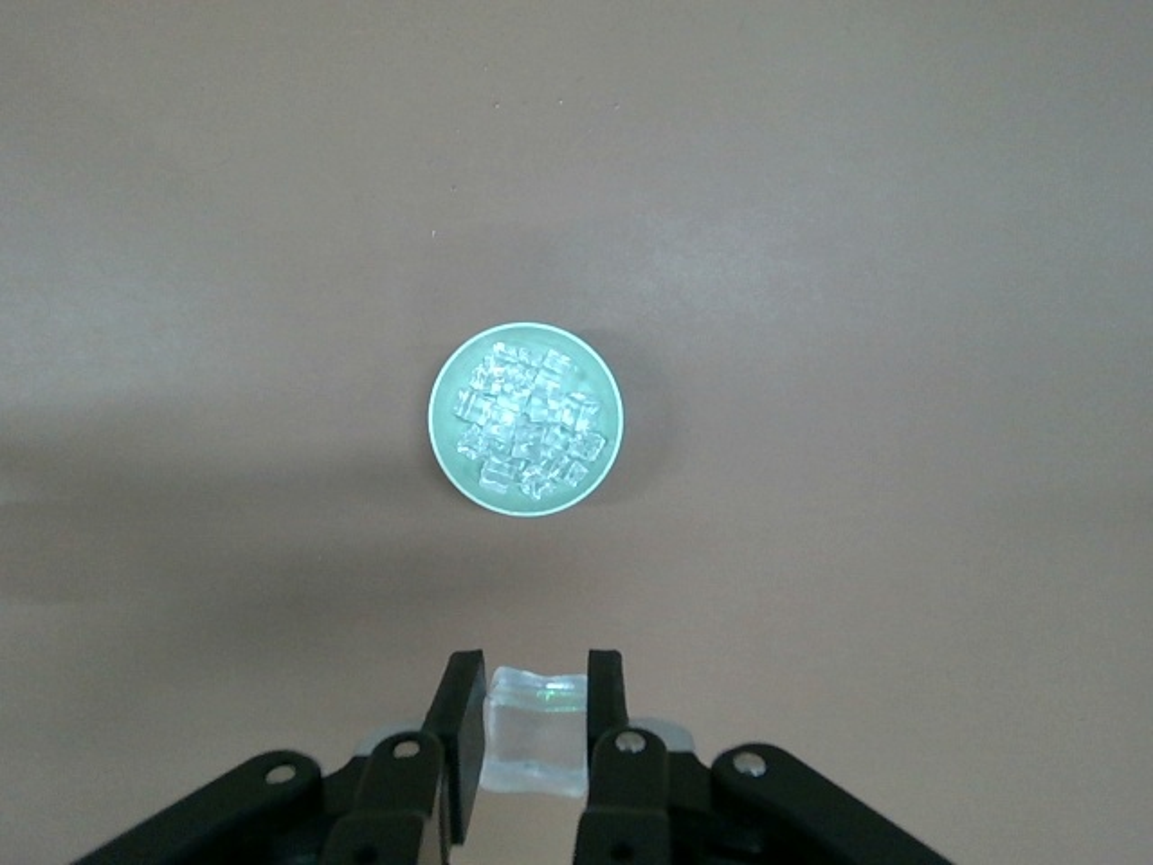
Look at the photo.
(1) Does the green bowl at pixel column 595, row 379 measure less than 30 centimeters in width? True or false?
Solution: True
(2) Which is it in the photo: is the ice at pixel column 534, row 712 up or down from the green bowl at pixel column 595, row 379?
Solution: Down
(3) Relative to where the ice is, is the green bowl at pixel column 595, row 379 closer to the lens or farther from it?
Solution: Farther
